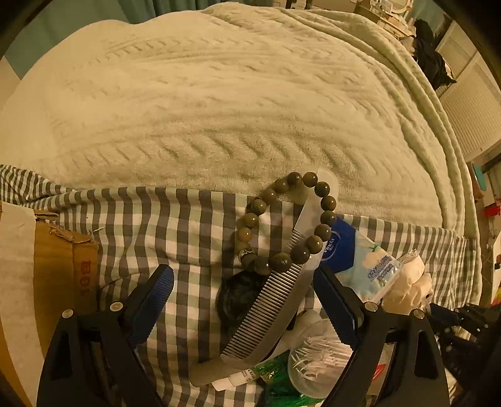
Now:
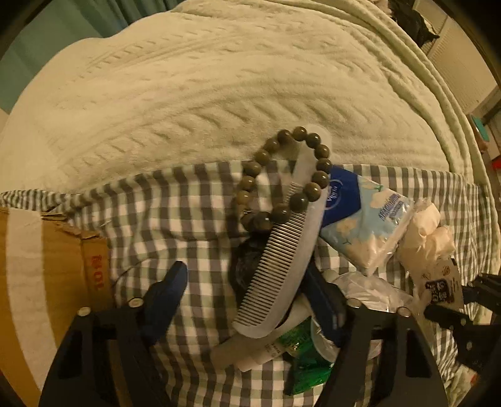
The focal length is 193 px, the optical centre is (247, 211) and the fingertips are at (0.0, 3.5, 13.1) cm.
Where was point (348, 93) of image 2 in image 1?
[363, 142]
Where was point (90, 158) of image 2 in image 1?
[92, 156]
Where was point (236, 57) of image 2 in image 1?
[259, 78]
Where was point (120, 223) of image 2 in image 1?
[114, 231]
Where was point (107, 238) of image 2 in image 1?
[98, 244]
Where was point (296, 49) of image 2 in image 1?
[319, 81]
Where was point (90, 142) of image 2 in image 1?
[94, 138]
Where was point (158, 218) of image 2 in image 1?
[154, 236]
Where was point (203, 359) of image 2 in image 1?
[180, 374]
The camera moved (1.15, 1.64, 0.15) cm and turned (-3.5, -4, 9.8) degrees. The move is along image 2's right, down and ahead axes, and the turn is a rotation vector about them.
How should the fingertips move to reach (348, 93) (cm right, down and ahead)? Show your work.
Same point in image 1: (363, 142)
Lens distortion: too large to triangulate
Depth ≈ 13.7 cm
Right of the camera ≈ 9.5 cm
Down from the camera ≈ -11.1 cm
Offset = (right, down, depth) - fingertips = (9.5, -11.1, 13.7) - (0.0, 3.5, 13.1) = (9.5, -14.6, 0.6) cm
Between the fingers? no
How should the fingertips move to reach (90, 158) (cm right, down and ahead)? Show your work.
Same point in image 1: (92, 156)
Lens distortion: too large to triangulate
Depth ≈ 14.3 cm
Right of the camera ≈ -16.1 cm
Down from the camera ≈ -5.5 cm
Offset = (right, down, depth) - fingertips = (-16.1, -5.5, 14.3) - (0.0, 3.5, 13.1) = (-16.1, -9.0, 1.2) cm
Between the fingers? no
